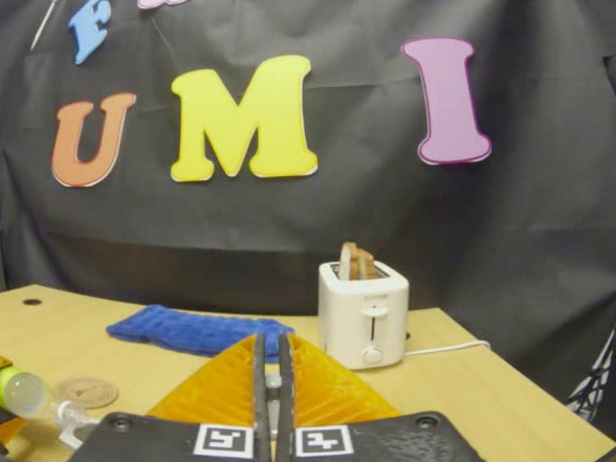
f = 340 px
Of the spot at 484,118 and the spot at 188,74, the camera is farther from the spot at 188,74.
Of the spot at 414,344 and the spot at 303,15, the camera is farther from the spot at 303,15.
Measured in 3D, the distance from the spot at 159,126 to the spot at 303,15 is forty-eight centimetres.
The photo places the spot at 388,125 at a depth of sixty-one centimetres.
The camera sees the spot at 355,238 at a depth of sixty-six centimetres.
